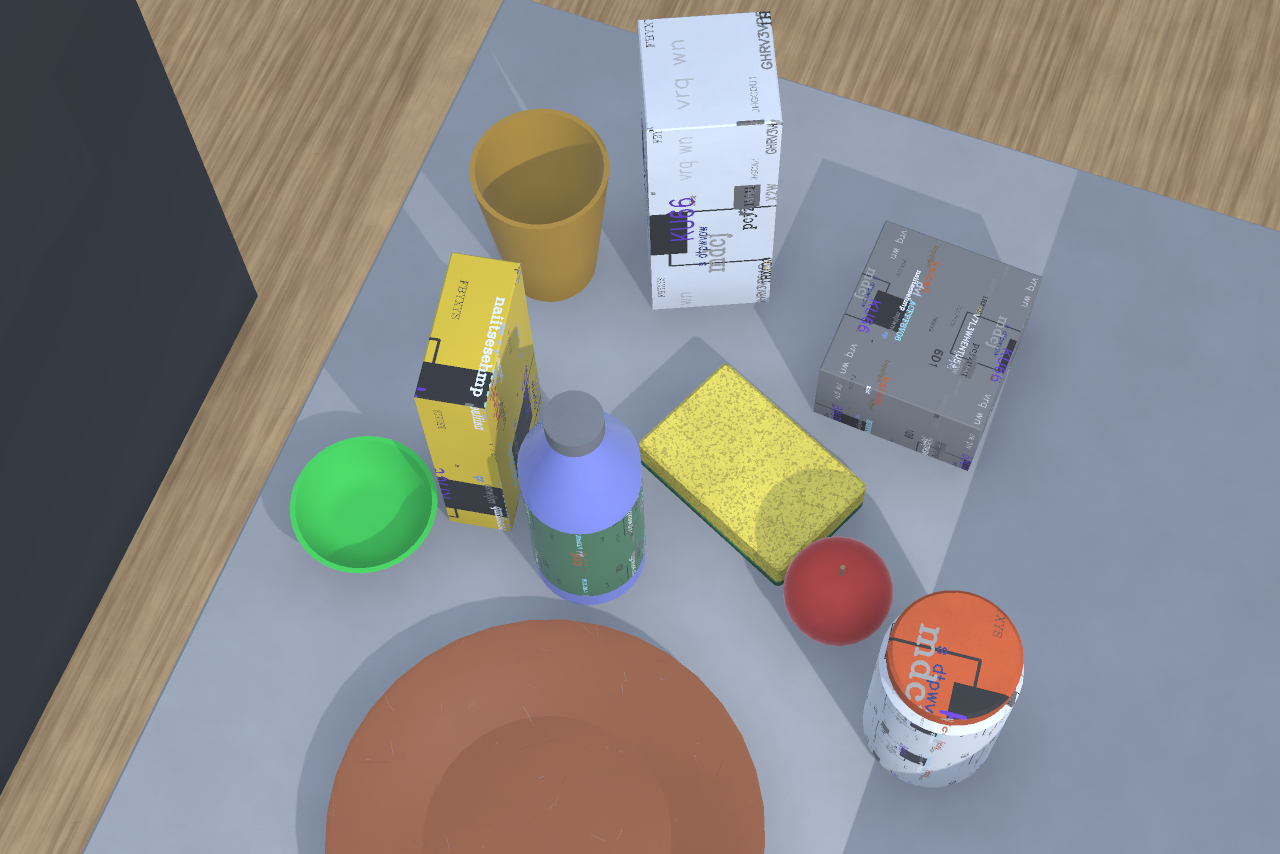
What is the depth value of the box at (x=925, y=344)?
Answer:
Around 114.3 centimetres.
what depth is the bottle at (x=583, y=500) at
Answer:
Around 102.1 centimetres.
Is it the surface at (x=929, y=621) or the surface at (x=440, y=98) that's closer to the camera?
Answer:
The surface at (x=929, y=621).
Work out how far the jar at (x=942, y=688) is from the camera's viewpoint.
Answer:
Around 98.9 centimetres.
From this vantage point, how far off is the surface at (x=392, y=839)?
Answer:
Around 108.5 centimetres.
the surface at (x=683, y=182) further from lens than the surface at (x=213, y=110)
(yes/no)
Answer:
No.
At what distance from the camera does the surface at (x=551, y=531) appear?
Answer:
Around 105.2 centimetres.
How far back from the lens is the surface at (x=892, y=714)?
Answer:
Around 101.9 centimetres.
